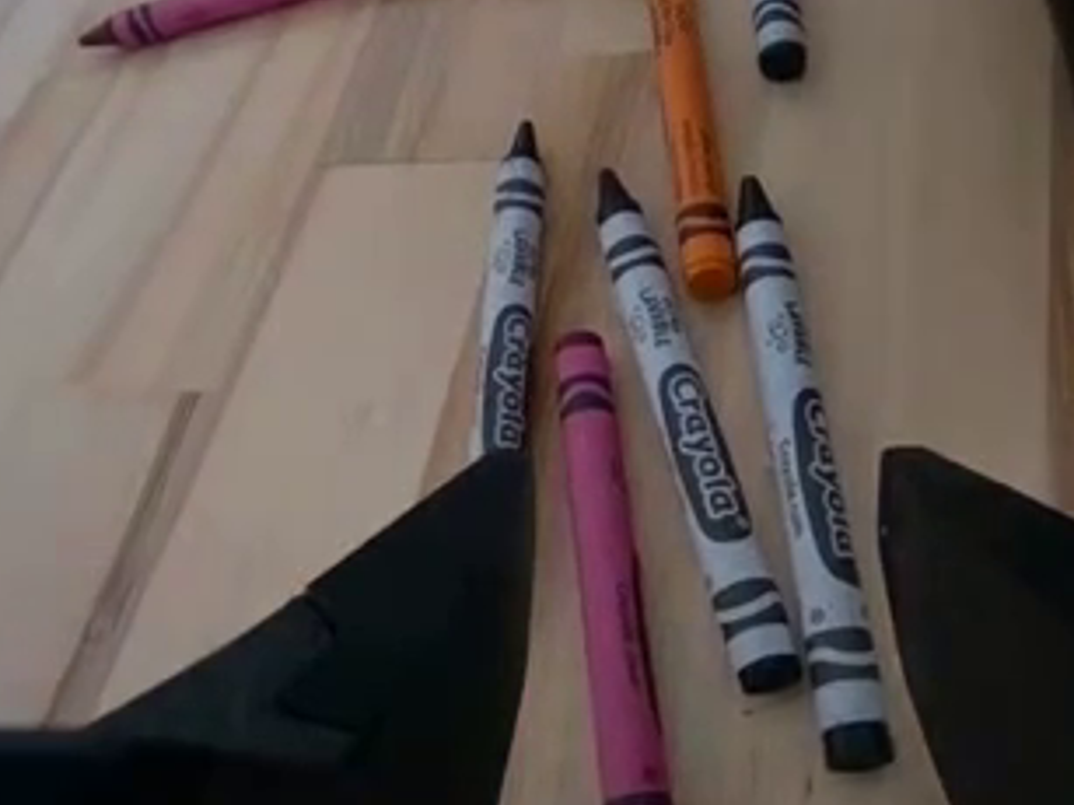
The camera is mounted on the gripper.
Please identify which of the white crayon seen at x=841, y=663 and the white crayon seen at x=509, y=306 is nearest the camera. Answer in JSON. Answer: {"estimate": "white crayon seen at x=841, y=663"}
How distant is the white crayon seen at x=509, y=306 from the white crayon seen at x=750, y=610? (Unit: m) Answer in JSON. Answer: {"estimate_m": 0.065}
